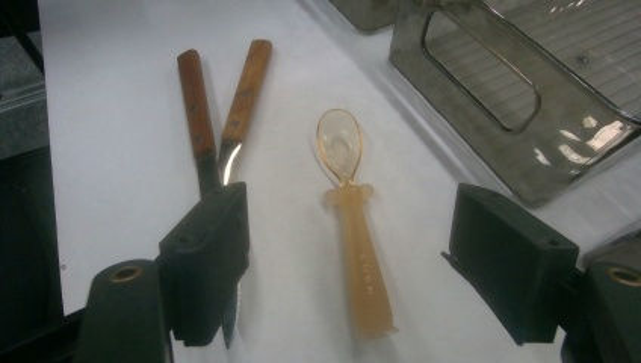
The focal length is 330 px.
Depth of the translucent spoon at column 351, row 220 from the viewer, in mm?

174 mm

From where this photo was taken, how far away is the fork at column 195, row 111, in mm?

210 mm

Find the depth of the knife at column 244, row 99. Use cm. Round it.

22 cm

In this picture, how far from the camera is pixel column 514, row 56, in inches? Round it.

6 in

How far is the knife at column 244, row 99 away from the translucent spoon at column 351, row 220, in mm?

108 mm

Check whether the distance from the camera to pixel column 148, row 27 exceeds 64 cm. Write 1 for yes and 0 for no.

0

